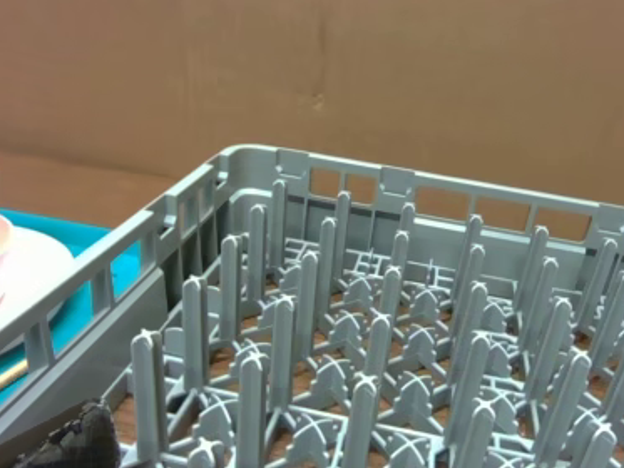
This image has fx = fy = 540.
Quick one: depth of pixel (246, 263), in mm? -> About 451 millimetres.
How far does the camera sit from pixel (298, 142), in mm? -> About 624 millimetres.
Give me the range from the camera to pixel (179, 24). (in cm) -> About 60.1 centimetres.
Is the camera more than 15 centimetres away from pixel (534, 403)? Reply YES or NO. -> YES.
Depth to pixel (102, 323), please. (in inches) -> About 12.3 inches.
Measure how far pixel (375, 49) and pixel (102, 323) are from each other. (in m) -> About 0.390 metres.
